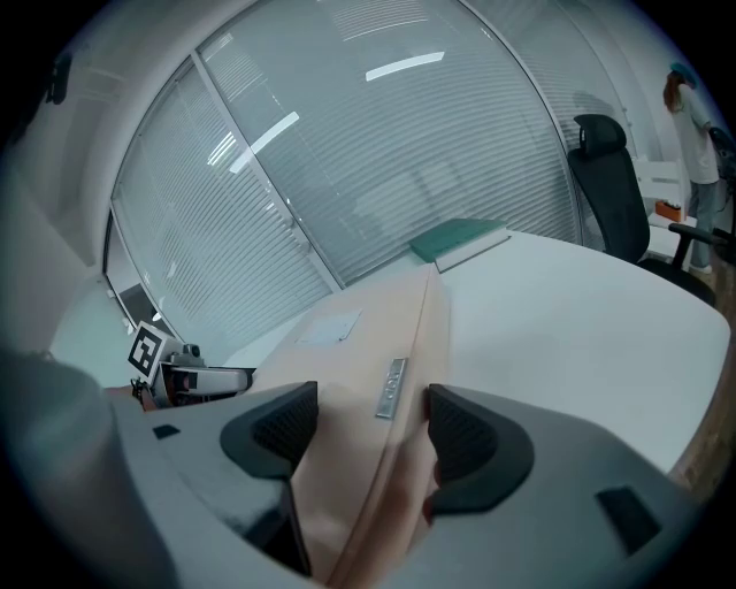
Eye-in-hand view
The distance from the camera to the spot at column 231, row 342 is 73.6 cm.
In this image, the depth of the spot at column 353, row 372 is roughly 10.8 cm.
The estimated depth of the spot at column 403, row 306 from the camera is 13.0 cm.
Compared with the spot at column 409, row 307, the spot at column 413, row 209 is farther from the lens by 38.0 cm.
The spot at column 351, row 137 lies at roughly 42.5 cm from the camera.
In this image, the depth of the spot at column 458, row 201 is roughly 48.5 cm.
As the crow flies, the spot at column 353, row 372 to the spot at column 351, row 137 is 62.4 cm.
